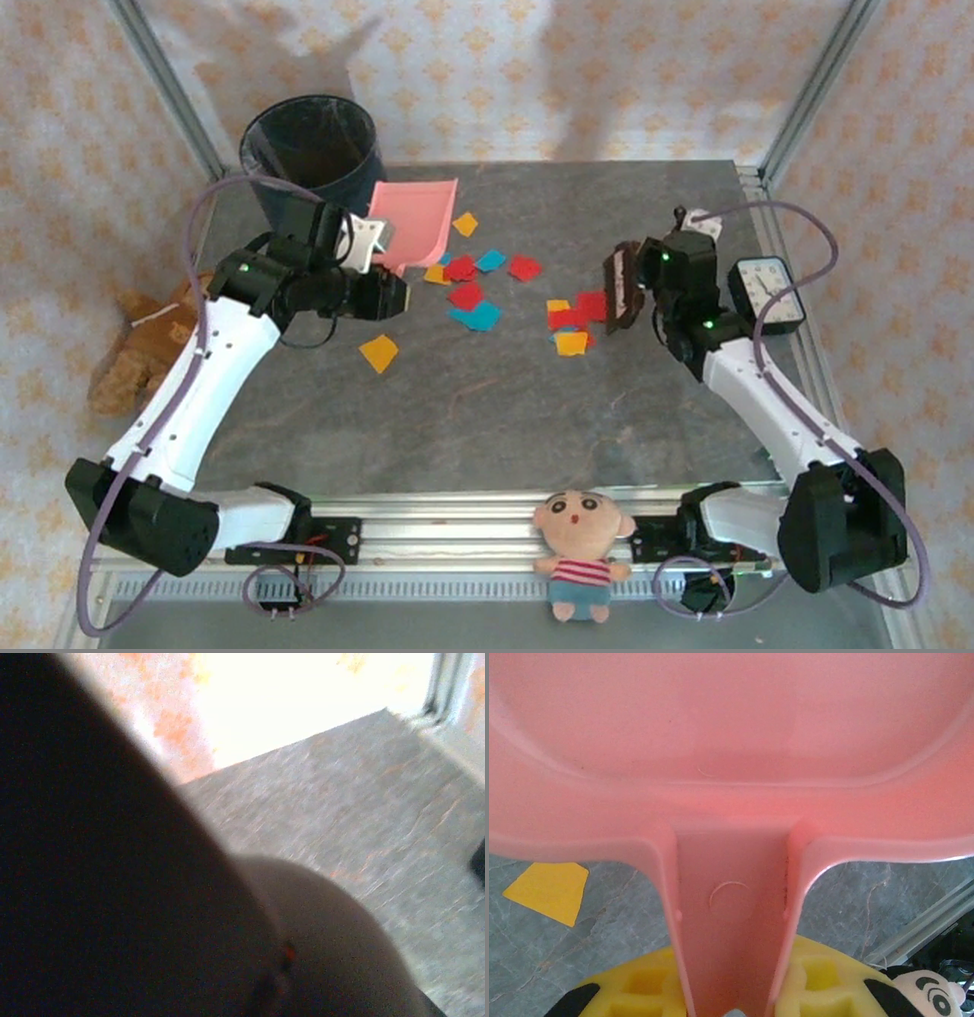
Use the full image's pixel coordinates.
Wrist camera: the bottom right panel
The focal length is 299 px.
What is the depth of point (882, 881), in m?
0.448
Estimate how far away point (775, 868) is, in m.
0.061
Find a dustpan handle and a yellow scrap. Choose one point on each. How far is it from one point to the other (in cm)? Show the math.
Dustpan handle: pixel (731, 917), depth ≈ 6.6 cm
Yellow scrap: pixel (549, 890), depth ≈ 28.0 cm
Difference in the image plane ≈ 17.3 cm
Depth difference = 28.0 − 6.6 = 21.4 cm
Distance = √(difference in the image plane² + depth difference²) = √(17.3² + 21.4²) = 27.5 cm
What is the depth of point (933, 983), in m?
0.366
